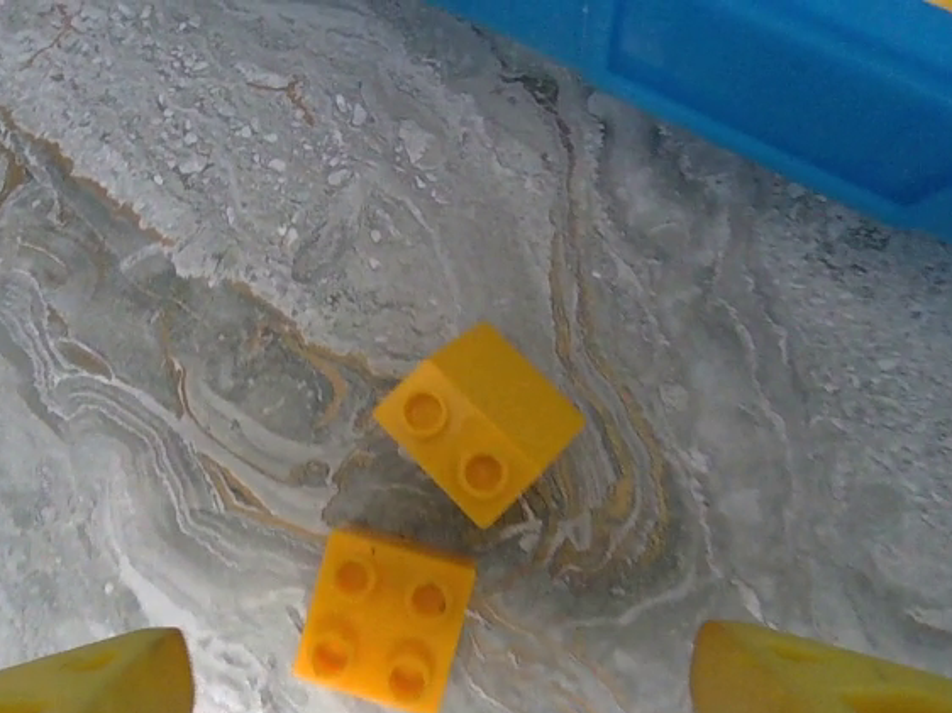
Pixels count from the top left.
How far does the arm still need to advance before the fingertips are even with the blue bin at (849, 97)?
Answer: The blue bin at (849, 97): 5.2 cm.
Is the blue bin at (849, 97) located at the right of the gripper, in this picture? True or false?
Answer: true
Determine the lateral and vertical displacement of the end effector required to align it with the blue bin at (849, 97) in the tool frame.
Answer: It's 6.9 cm to the right and 7.2 cm up in the gripper's frame.
